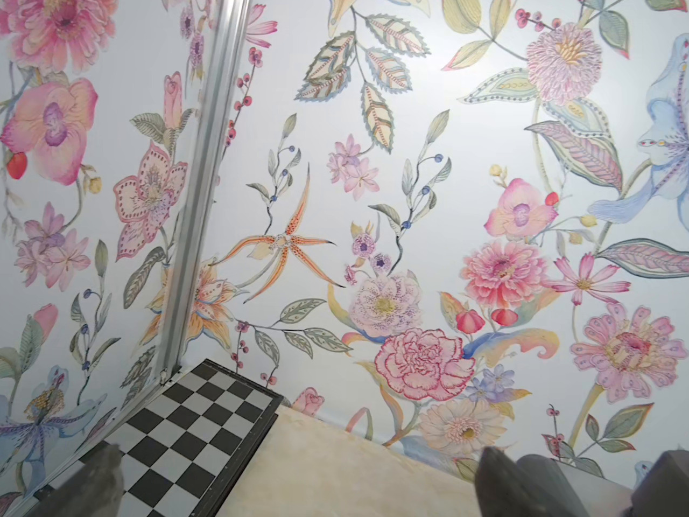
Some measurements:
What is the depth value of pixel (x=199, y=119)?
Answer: That's 54.7 cm.
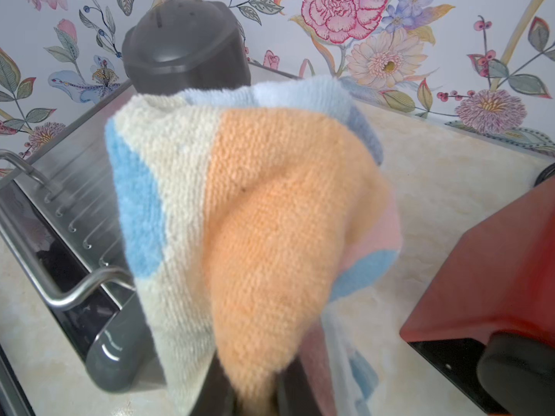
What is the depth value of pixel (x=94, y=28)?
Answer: That's 50.1 cm.
